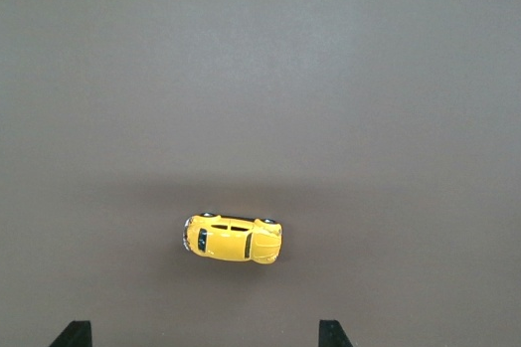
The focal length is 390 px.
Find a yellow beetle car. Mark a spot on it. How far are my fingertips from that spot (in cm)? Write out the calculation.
Where the fingertips would meet: at (206, 327), depth ≈ 16.4 cm
Yellow beetle car: at (222, 237), depth ≈ 41.3 cm
Ahead = object depth - fingertip depth = 41.3 - 16.4 = 24.9 cm
Right of the fingertips ≈ 0.1 cm
Down from the fingertips ≈ -0.3 cm
Straight-line distance = sqrt(ahead^2 + right^2 + down^2) = sqrt(24.9^2 + 0.1^2 + (-0.3)^2) = 24.9 cm
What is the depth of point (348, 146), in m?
0.42
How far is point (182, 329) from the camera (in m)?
0.47
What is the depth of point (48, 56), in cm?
41.1
